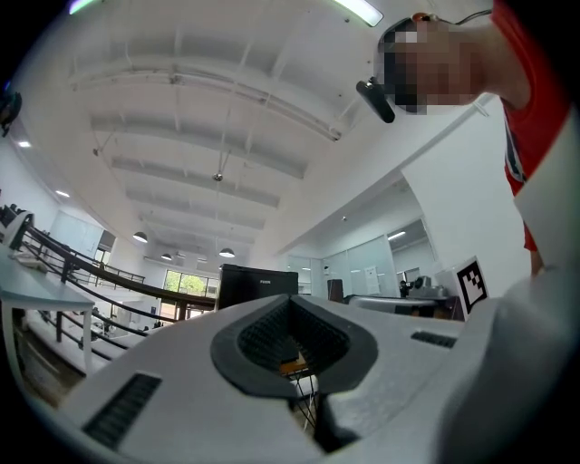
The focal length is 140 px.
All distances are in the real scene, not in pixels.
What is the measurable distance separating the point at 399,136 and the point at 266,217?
14.929ft

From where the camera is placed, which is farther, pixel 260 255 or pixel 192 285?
pixel 192 285

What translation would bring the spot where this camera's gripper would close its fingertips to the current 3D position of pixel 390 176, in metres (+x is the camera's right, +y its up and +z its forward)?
(1.117, 0.657, 1.161)

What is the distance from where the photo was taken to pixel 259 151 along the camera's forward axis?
267.0cm

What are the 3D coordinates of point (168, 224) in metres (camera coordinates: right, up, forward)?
(-5.180, 0.250, 4.723)

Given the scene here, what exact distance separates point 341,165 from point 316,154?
97.8cm

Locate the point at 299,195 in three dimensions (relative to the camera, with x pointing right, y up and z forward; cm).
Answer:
(23.3, 80.9, 310.3)

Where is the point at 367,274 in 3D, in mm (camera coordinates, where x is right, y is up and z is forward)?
(2079, -1176, 3271)

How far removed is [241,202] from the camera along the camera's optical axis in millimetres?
4278

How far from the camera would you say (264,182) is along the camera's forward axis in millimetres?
3599

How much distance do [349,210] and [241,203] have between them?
3505 millimetres

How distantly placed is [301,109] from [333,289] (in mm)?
2724

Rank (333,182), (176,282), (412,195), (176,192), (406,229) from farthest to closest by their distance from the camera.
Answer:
(176,282) → (176,192) → (406,229) → (412,195) → (333,182)

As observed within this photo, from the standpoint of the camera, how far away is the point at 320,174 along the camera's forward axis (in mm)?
2469

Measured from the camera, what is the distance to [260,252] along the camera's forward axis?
194.56 inches

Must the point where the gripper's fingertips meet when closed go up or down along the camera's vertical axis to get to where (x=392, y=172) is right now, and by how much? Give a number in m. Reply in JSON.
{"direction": "up", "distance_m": 0.682}

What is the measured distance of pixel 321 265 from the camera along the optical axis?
4.976 meters

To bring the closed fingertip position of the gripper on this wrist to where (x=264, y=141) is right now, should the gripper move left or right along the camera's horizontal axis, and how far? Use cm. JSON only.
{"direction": "left", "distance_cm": 51.7}

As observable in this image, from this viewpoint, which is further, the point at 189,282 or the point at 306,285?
the point at 189,282

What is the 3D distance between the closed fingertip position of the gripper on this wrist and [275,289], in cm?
64.6

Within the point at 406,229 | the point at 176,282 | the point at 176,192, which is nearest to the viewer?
the point at 406,229

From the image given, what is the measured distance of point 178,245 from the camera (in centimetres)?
591.2

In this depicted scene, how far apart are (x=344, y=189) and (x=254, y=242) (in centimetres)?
519.4

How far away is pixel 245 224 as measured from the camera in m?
5.175

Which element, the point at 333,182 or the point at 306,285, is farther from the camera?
the point at 306,285

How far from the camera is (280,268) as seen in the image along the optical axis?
381.3 centimetres

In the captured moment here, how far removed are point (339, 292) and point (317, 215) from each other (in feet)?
4.161
